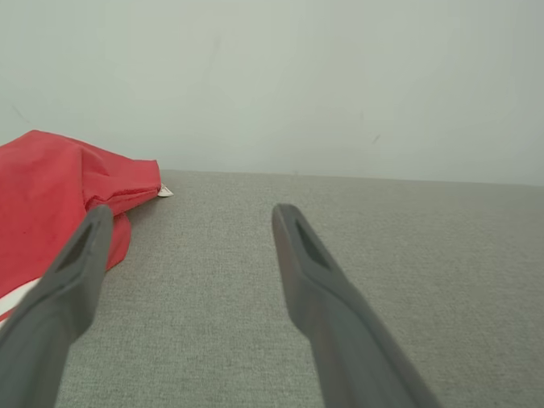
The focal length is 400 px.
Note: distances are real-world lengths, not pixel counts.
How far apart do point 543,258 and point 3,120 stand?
0.722m

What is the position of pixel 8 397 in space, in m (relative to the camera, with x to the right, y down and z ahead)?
(-0.041, 0.031, 0.054)

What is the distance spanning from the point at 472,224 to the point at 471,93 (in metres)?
0.317

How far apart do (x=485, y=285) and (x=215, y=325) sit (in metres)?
0.222

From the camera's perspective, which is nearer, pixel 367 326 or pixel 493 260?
pixel 367 326

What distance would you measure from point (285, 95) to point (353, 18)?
0.138 m

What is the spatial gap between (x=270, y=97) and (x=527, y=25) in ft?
1.232

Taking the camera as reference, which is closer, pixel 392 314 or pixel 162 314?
pixel 162 314

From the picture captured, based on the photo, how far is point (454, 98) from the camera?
672 millimetres

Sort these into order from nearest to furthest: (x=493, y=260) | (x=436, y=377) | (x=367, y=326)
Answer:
(x=367, y=326)
(x=436, y=377)
(x=493, y=260)

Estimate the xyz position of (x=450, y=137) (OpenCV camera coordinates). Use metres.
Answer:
(0.280, -0.107, 0.703)

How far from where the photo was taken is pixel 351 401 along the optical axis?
0.072 m

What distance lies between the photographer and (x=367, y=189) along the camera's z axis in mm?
488

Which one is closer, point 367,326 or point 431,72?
point 367,326

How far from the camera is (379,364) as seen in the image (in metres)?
0.073

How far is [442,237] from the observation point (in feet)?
1.334

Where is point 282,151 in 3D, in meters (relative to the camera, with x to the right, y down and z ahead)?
(0.015, -0.086, 0.671)

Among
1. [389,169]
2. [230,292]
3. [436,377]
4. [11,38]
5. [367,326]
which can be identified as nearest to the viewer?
[367,326]

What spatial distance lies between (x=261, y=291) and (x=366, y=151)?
0.448 m

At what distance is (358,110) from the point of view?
65.8cm

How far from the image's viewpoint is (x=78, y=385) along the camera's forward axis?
0.218 meters

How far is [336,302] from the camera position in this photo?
0.086 meters

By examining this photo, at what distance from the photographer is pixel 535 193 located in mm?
541
